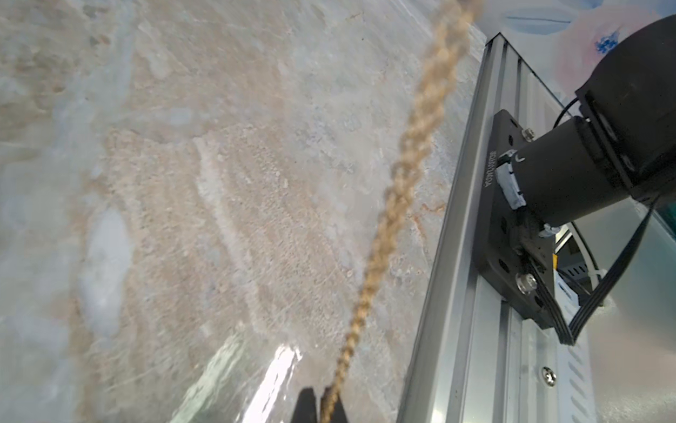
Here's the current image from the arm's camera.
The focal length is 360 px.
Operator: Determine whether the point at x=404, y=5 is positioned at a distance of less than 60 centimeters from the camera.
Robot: Yep.
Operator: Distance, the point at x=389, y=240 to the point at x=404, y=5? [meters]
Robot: Just about 0.25 meters.
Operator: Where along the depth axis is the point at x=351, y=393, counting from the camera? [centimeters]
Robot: The depth is 15 centimeters.
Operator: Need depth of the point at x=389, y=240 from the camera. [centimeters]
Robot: It's roughly 20 centimeters from the lens.
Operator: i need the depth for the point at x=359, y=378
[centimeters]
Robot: The camera is 15 centimeters from the point at x=359, y=378.
